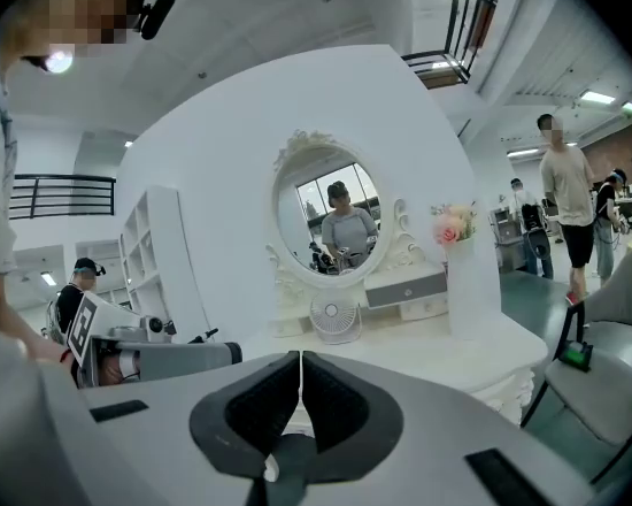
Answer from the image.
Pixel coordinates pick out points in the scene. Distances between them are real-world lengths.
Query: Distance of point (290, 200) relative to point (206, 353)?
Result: About 0.779 meters.
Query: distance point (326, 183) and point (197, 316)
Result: About 1.188 meters.
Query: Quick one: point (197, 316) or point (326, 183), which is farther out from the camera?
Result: Point (197, 316).
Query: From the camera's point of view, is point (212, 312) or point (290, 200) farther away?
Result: Point (212, 312).
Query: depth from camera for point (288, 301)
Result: About 0.793 meters.
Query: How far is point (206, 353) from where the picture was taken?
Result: About 0.100 meters.
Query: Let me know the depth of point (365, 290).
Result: About 0.520 meters.
